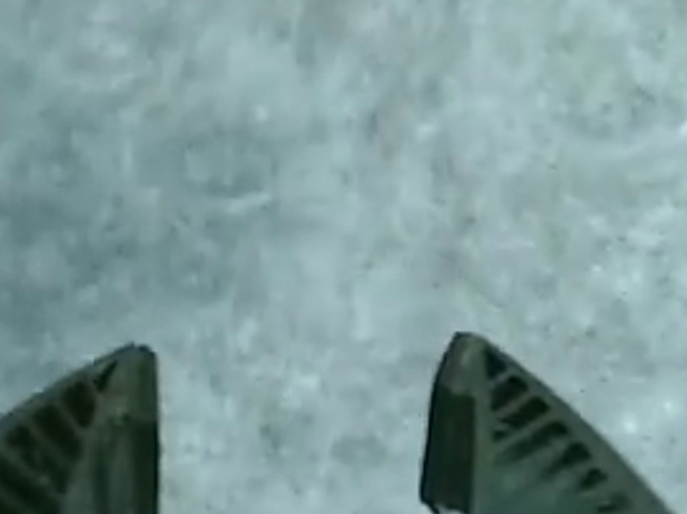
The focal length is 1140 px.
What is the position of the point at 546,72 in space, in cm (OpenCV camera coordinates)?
(3.4, -3.1, 19.2)

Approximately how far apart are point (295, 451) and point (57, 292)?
0.04 metres

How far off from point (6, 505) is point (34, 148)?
75mm

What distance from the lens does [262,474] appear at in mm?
168

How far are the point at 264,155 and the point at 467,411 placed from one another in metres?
0.07

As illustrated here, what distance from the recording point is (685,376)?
7.52 inches

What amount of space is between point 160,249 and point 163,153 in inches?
0.58

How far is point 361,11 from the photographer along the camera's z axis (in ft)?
0.60

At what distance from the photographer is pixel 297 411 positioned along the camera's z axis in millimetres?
170

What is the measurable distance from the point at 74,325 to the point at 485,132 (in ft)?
0.24

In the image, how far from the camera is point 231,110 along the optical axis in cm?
17.4

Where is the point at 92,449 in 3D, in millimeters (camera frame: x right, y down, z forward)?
(-24, 18, 111)

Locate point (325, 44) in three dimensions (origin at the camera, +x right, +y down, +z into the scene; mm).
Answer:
(-3, -34, 180)

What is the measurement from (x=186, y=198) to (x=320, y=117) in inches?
1.00

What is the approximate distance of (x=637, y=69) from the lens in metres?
0.20

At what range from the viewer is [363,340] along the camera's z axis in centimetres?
17.5

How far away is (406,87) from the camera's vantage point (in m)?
0.18

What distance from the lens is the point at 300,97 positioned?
0.582 ft
